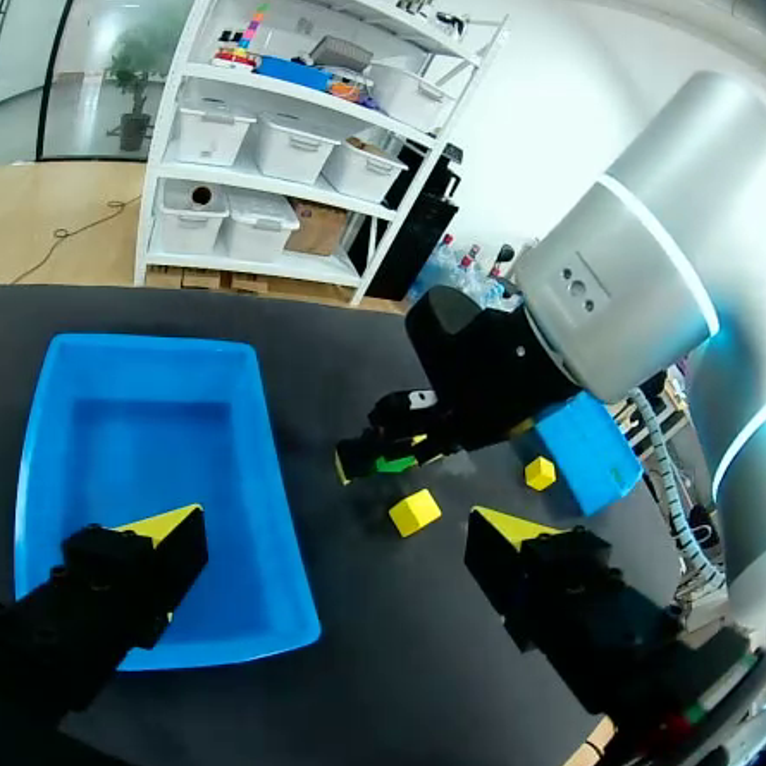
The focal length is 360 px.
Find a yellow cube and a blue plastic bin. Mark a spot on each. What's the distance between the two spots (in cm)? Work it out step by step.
Yellow cube: pixel (415, 510), depth ~ 30.2 cm
Blue plastic bin: pixel (148, 427), depth ~ 28.0 cm
Offset across the image ~ 24.2 cm
Depth offset = 30.2 - 28.0 = 2.2 cm
Straight-line distance = sqrt(offset across the image**2 + depth offset**2) = sqrt(24.2**2 + 2.2**2) = 24.3 cm
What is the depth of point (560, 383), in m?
0.159
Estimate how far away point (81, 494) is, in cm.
21.6
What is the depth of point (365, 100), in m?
1.217
